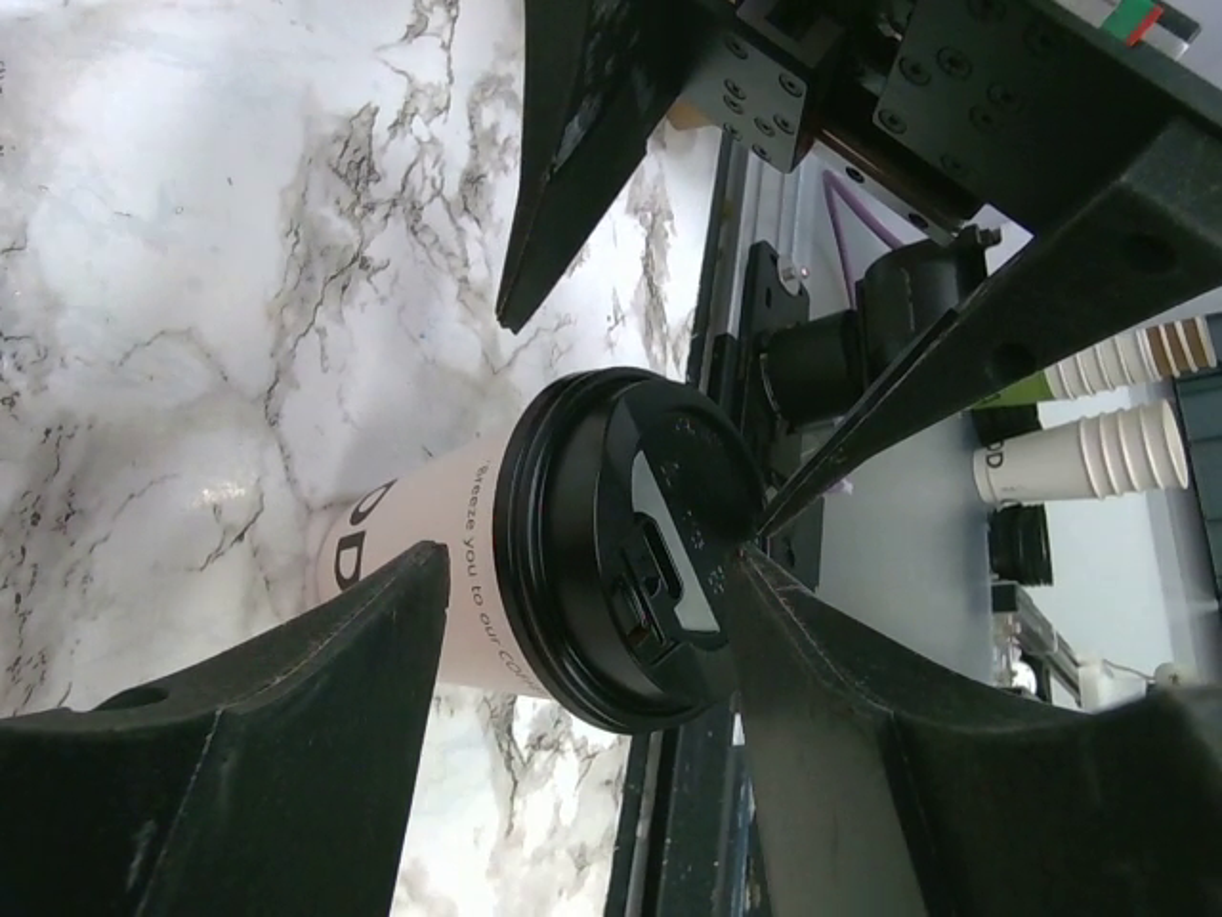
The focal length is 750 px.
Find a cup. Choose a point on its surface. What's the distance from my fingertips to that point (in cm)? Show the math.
Where the fingertips would meet: at (584, 562), depth ≈ 14.9 cm
Cup: at (587, 535), depth ≈ 15.2 cm
Ahead = object depth - fingertip depth = 15.2 - 14.9 = 0.3 cm
Right of the fingertips ≈ 0.0 cm
Down from the fingertips ≈ -0.5 cm
Total distance = √(ahead² + right² + down²) = √(0.3² + 0.0² + (-0.5)²) = 0.6 cm
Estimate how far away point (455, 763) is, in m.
0.262
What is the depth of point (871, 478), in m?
0.594
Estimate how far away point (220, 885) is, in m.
0.067
